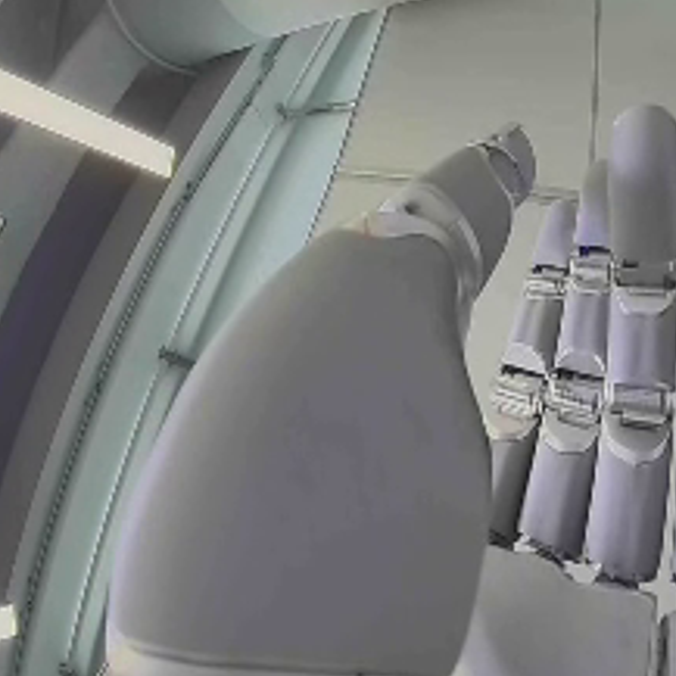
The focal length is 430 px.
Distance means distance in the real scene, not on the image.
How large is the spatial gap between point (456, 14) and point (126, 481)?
83.39 inches

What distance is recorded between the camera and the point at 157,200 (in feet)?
5.106

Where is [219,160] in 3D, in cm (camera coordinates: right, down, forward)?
(-53.2, -60.4, 178.6)

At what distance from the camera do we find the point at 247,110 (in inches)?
72.41

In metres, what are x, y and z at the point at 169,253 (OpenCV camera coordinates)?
(-0.700, -0.264, 1.705)

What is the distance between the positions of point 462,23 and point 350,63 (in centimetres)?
56.3

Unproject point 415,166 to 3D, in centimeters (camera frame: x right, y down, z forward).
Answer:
(26.4, -48.3, 143.1)

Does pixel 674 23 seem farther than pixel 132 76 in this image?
No

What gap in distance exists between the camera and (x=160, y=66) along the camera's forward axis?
1818mm

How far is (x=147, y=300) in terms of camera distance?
1671mm

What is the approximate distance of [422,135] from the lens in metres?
1.467

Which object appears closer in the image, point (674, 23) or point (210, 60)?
point (674, 23)

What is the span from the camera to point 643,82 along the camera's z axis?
1.110 metres

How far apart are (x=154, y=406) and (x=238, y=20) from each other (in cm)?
128.3

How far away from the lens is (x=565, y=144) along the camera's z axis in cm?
119.0

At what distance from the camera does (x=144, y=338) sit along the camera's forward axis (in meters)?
1.697

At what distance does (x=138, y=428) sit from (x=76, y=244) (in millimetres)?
644

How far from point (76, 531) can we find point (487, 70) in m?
2.192

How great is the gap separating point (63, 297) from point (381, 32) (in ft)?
5.336

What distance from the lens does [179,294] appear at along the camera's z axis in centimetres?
178.4
